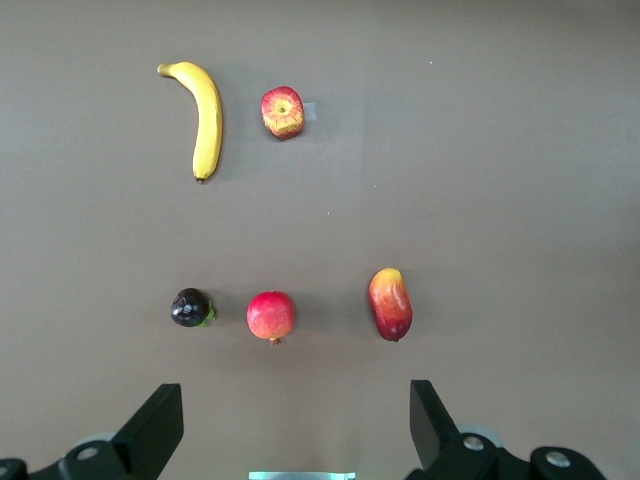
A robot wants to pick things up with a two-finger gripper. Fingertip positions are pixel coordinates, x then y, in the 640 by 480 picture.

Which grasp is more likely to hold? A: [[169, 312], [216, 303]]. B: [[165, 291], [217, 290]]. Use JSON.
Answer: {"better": "A", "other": "slips"}

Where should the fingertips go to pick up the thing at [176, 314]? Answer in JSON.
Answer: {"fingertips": [[175, 287], [211, 324]]}

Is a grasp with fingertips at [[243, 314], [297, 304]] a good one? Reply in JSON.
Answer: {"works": true}

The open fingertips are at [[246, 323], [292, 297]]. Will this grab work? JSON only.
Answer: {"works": true}

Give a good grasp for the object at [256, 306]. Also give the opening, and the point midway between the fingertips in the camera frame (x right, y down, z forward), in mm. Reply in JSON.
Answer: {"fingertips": [[245, 305], [297, 323]], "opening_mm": 90, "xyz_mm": [-85, 115, 635]}

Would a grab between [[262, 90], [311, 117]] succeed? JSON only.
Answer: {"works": true}

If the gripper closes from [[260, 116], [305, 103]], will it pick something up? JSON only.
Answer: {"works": true}

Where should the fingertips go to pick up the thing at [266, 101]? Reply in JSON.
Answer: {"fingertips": [[259, 122], [308, 105]]}

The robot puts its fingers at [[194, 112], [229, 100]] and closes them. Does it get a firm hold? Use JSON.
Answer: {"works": true}

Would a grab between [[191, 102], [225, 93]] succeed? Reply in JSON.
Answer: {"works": true}

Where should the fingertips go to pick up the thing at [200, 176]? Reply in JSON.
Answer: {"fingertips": [[195, 121], [230, 110]]}

